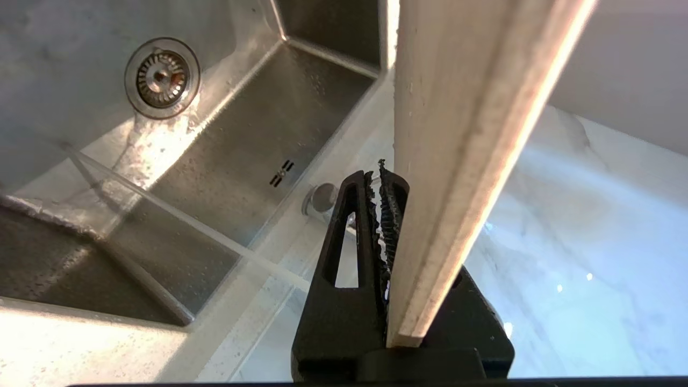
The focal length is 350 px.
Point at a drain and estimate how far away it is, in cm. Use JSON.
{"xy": [163, 71], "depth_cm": 48.7}
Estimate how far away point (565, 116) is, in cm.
66.7
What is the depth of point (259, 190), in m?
0.539
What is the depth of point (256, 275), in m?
0.523
